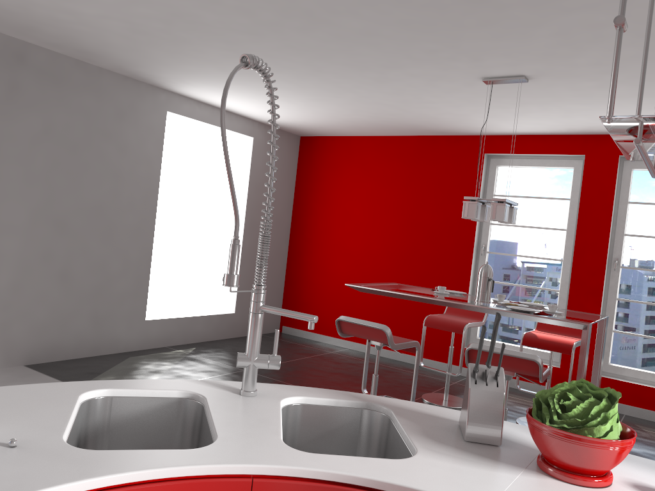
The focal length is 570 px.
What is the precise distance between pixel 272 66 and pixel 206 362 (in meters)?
2.83

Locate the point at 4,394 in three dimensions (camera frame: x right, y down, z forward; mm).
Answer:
(-787, 364, 1383)

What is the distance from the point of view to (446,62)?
384 centimetres

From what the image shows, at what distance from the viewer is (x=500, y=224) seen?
6.08m

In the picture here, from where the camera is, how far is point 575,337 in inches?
181

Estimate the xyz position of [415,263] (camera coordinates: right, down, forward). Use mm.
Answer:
(1004, 201, 6479)

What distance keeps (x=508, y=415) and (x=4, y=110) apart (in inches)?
186

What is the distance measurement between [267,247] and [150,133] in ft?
14.3

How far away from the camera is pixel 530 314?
3.52 m

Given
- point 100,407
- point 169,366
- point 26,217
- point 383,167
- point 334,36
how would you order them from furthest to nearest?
point 383,167, point 169,366, point 26,217, point 334,36, point 100,407

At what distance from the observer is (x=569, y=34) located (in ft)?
10.3

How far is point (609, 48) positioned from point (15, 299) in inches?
182

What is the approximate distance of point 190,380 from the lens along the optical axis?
1677mm

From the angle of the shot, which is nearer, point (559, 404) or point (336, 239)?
point (559, 404)

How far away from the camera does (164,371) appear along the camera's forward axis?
498cm

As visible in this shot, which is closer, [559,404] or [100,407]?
[559,404]

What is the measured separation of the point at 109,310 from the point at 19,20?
258cm

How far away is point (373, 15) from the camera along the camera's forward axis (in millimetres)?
3175

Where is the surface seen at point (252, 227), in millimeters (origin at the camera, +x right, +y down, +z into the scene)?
(-910, -221, 6866)

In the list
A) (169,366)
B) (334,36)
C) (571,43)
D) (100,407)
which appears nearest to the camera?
(100,407)

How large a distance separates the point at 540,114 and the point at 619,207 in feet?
4.30

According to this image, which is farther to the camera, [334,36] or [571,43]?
[334,36]

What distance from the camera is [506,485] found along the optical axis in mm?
1170
